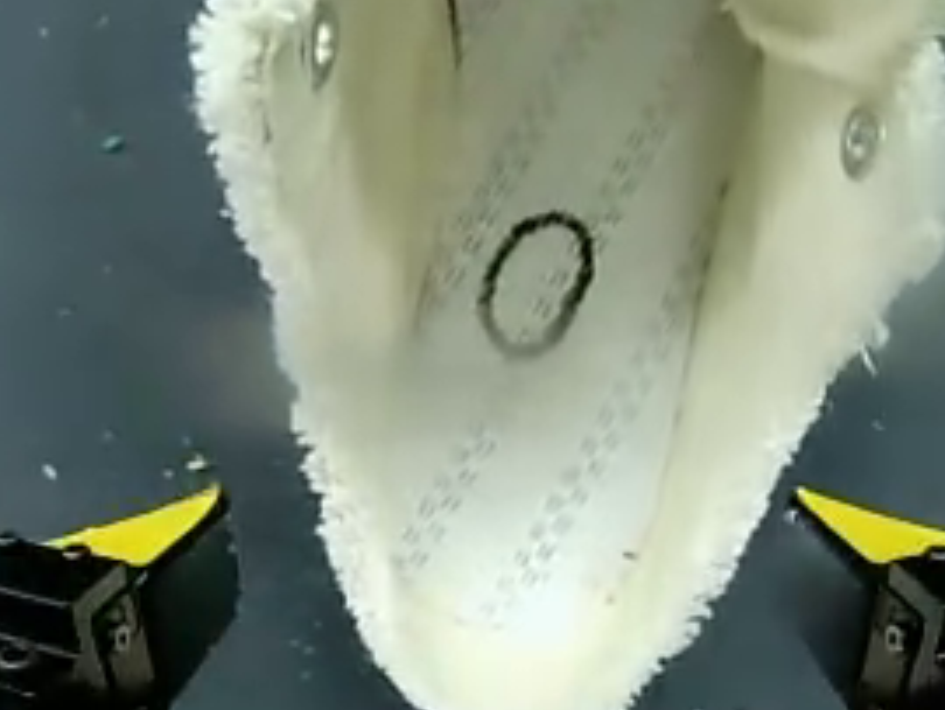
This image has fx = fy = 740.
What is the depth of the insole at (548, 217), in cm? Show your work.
Actual size: about 6.1 cm
Edge pixels: (442, 205), (713, 236)
Size in pixels = sqrt((713 - 442)^2 + (236 - 205)^2) = 273 px
Distance from the camera = focal length * actual size / size in pixels = 740 * 6.1 / 273 = 16.5 cm
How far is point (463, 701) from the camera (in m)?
0.126
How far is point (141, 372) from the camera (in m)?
0.162
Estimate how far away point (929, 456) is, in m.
0.179
